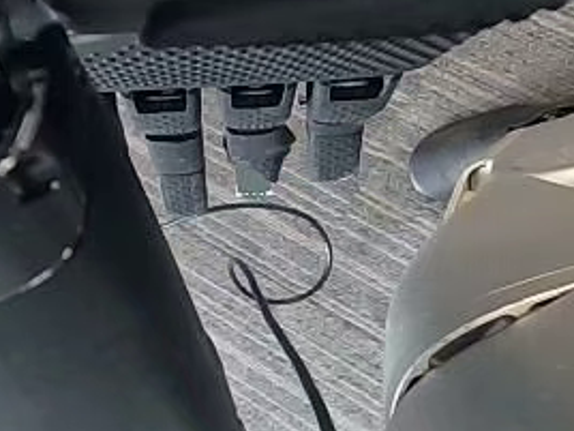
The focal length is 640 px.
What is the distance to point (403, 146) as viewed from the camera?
2.130ft

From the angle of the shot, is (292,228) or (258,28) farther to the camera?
(292,228)

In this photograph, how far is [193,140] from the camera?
152mm

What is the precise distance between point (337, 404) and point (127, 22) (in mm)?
697

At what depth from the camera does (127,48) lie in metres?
0.073

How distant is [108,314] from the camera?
0.075 meters

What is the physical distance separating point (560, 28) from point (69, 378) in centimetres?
61.4

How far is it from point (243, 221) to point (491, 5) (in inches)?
24.79

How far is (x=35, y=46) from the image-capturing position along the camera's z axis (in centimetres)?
6.6

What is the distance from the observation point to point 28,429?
0.077 m

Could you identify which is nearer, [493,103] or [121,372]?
[121,372]

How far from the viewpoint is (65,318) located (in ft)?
0.237

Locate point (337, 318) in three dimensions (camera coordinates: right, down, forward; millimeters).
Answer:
(50, 110, 692)

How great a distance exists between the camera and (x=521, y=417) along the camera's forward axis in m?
0.189

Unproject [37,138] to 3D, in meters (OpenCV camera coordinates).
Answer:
(-0.026, -0.008, 0.065)

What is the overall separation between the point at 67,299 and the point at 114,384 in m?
0.014

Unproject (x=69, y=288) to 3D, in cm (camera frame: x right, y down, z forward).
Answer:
(-2.5, 0.8, 7.1)

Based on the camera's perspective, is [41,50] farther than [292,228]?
No

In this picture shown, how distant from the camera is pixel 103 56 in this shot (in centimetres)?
7.6
